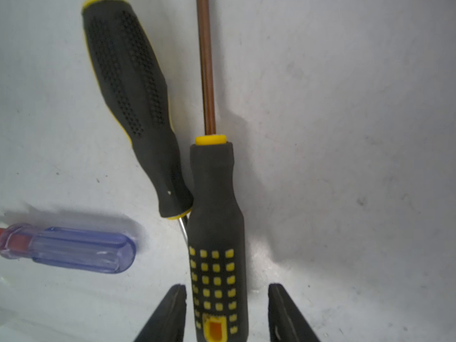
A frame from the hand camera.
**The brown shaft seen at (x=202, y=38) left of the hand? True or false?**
true

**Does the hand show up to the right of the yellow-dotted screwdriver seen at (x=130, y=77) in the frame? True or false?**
true

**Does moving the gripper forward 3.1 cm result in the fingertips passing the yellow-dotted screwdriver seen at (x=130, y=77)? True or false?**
true

